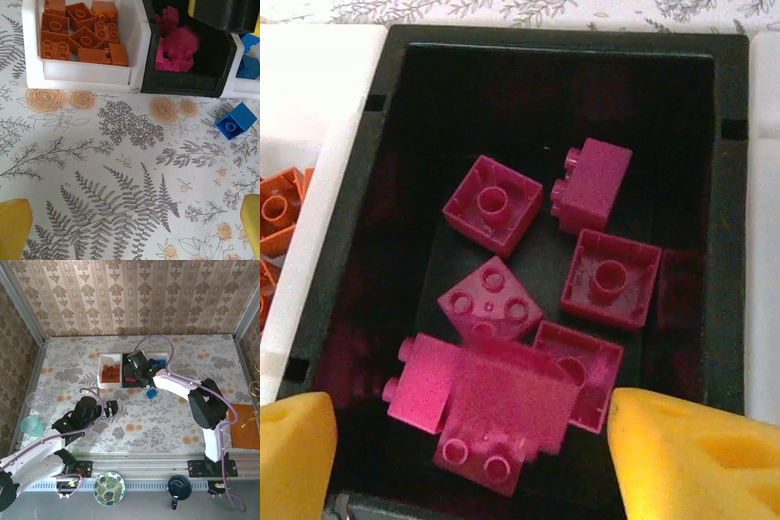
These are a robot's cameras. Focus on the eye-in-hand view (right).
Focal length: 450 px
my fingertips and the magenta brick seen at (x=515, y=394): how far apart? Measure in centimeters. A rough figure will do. Around 7 cm, I'd say.
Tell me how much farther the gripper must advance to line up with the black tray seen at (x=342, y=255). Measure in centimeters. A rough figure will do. Looks like 5 cm.
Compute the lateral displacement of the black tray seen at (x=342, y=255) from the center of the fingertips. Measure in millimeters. Roughly 38 mm left for the black tray seen at (x=342, y=255).
